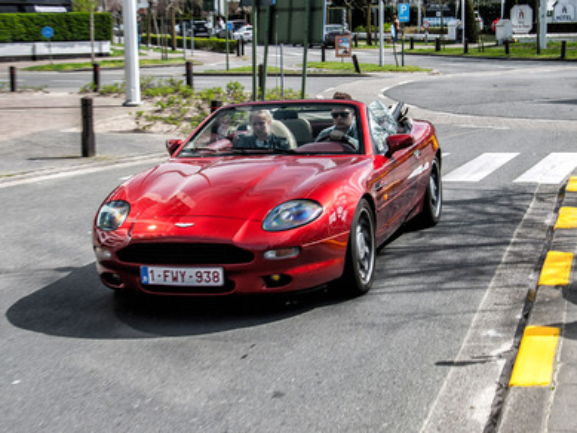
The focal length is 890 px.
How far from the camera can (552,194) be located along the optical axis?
32.1ft

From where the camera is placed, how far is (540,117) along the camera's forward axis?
18.1 metres

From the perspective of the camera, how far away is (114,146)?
1509cm

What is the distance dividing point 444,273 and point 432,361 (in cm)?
189

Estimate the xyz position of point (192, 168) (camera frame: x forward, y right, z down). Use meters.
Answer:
(6.44, -0.69, -0.35)

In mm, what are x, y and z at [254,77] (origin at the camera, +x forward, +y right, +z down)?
(17187, -660, -2686)

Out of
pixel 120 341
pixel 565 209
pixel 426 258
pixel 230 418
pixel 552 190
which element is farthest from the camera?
pixel 552 190

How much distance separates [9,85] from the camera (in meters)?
29.5

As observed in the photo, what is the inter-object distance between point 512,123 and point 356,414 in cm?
1409

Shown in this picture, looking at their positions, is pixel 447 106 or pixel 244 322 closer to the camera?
pixel 244 322

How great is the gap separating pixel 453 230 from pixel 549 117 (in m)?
11.0

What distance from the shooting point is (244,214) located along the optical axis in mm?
5467

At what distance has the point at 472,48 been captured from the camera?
2095 inches

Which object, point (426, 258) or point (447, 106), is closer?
point (426, 258)

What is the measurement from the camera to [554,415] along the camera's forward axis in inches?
150

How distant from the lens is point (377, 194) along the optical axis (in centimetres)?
633

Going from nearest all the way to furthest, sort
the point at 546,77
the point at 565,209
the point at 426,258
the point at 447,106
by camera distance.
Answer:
the point at 426,258 < the point at 565,209 < the point at 447,106 < the point at 546,77

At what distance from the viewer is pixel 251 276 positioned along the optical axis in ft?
17.5

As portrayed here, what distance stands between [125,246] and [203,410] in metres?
1.62

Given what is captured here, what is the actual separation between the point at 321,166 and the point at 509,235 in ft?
7.90

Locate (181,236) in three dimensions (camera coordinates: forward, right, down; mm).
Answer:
(5347, -634, 118)

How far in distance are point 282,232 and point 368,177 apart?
1115mm
